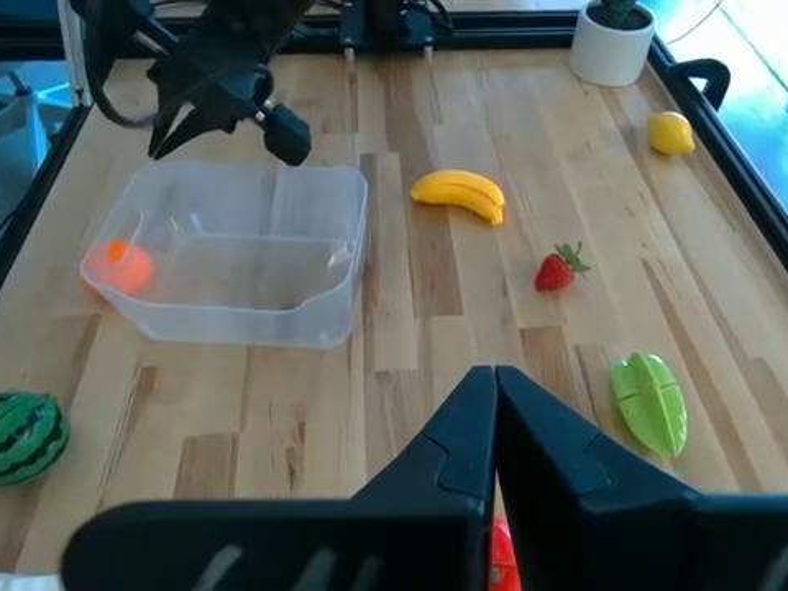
Operator: Would you need to slide right to line up with the striped green watermelon seen at (9, 435)?
Robot: no
Operator: In the gripper's camera frame: up or down to point at the striped green watermelon seen at (9, 435)?
Robot: down
Operator: Sideways move to line up with the strawberry seen at (560, 265), please. (Unit: mm)
Robot: right 92 millimetres
